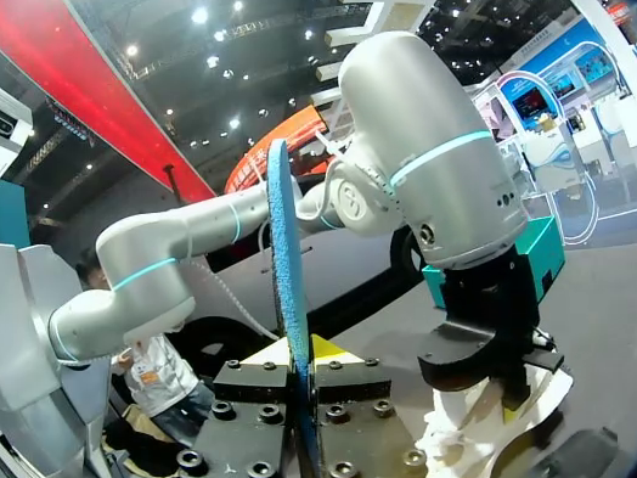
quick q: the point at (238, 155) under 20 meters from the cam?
Yes.
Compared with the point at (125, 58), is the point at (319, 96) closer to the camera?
No.
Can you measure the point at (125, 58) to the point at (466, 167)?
Around 6.24 meters.
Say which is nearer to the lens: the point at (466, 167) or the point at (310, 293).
The point at (466, 167).
